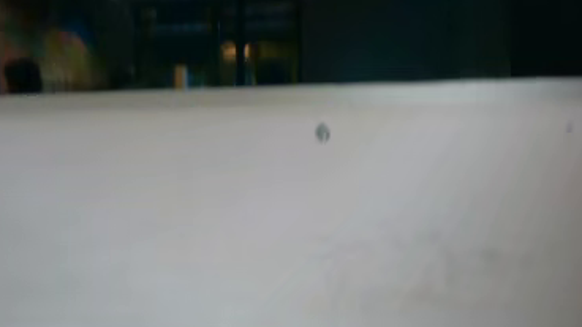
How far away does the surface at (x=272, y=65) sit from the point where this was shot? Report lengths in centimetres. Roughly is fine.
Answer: 65
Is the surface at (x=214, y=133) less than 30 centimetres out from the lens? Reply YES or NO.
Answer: NO
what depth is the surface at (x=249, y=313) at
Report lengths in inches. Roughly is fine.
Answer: 25
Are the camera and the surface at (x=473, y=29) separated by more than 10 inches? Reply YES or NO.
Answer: YES
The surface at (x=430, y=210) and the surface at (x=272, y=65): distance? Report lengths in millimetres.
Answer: 263
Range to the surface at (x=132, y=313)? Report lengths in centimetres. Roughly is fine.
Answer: 66
